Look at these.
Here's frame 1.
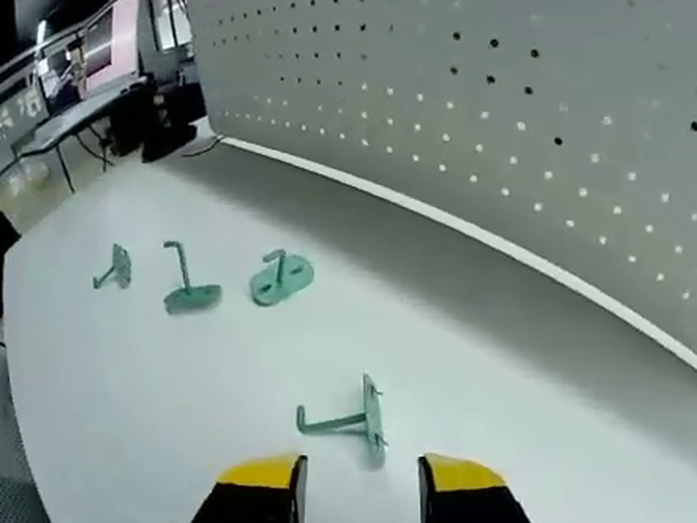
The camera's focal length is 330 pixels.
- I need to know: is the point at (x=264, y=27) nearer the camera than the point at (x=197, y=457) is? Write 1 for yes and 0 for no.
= 0
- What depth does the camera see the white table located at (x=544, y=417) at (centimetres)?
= 14.6
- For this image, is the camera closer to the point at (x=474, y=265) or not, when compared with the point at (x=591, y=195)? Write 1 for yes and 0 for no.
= 0
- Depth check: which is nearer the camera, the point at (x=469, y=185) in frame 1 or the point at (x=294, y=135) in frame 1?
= point at (x=469, y=185) in frame 1
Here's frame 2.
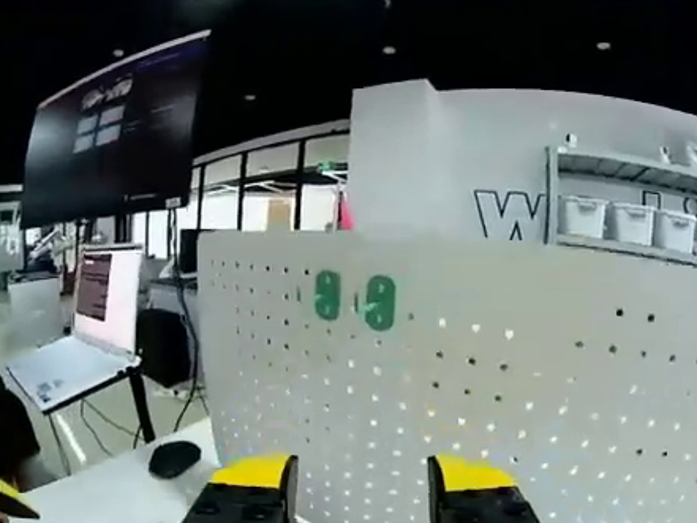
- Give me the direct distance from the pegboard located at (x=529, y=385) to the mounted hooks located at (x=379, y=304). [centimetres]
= 13.2
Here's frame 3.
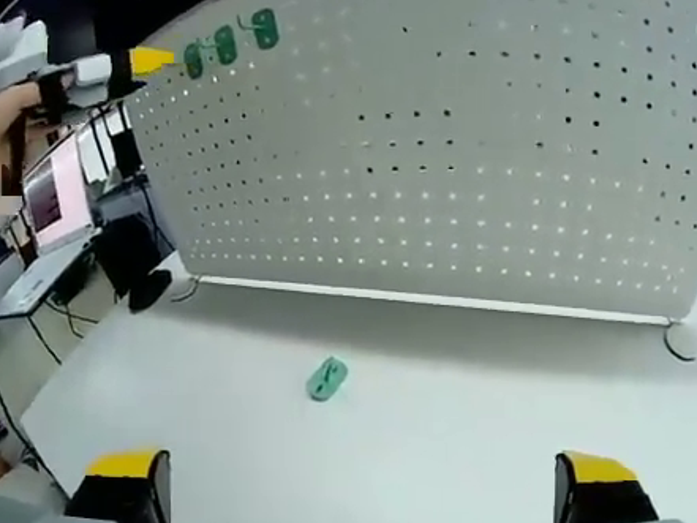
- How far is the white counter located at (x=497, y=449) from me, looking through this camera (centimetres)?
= 20.4
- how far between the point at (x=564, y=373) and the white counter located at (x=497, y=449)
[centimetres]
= 10.3
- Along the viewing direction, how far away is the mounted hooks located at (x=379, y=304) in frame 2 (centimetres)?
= 26.4
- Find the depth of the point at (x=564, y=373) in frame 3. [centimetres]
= 24.5
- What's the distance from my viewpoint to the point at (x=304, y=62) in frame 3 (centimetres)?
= 27.0
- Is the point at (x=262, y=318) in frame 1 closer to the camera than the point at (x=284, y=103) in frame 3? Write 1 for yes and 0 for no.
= 1
